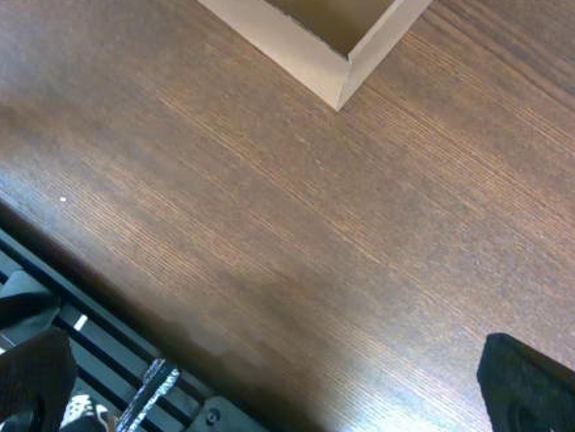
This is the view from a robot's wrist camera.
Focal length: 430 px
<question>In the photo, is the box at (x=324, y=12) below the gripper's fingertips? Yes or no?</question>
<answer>No.</answer>
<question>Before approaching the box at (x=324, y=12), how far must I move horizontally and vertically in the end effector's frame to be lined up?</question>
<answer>Right 35 mm, then up 62 mm.</answer>
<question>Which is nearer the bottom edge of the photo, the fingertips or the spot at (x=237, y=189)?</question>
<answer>The fingertips.</answer>
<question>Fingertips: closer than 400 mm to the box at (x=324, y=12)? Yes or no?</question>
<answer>Yes.</answer>
